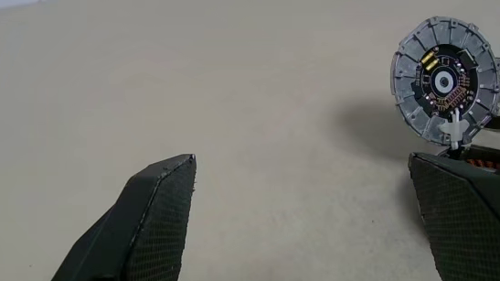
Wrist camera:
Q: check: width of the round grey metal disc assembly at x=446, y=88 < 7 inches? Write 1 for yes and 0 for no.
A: 1
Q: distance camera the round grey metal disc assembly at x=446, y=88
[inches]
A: Around 9.3 inches.
